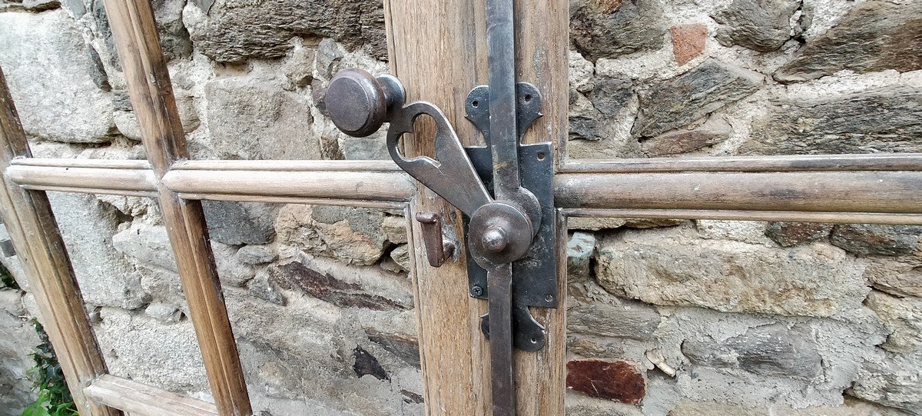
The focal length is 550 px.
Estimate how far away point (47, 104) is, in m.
0.790
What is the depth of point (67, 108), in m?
0.782
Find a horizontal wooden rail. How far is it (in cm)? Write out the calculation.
Pixel: (225, 181)
Edges: (6, 172), (413, 186)
Size in pixels = √((413 - 6)² + (186 - 172)²) = 407 px
Physical size ≈ 34.2 cm
Depth = focal length × physical size / size in pixels = 550 × 34.2 / 407 = 46.2 cm
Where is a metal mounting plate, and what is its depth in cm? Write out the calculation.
Pixel: (533, 180)
Edges: (516, 84), (533, 305)
Size in pixels = √((533 - 516)² + (305 - 84)²) = 222 px
Physical size ≈ 14.4 cm
Depth = focal length × physical size / size in pixels = 550 × 14.4 / 222 = 35.7 cm
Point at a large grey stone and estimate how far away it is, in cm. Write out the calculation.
Pixel: (729, 275)
Edges: (598, 262), (867, 290)
Size in pixels = √((867 - 598)² + (290 - 262)²) = 270 px
Physical size ≈ 28.1 cm
Depth = focal length × physical size / size in pixels = 550 × 28.1 / 270 = 57.2 cm
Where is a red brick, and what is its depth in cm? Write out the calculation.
Pixel: (607, 380)
Edges: (567, 371), (645, 388)
Size in pixels = √((645 - 567)² + (388 - 371)²) = 80 px
Physical size ≈ 9.9 cm
Depth = focal length × physical size / size in pixels = 550 × 9.9 / 80 = 68.1 cm
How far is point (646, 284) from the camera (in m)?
0.606
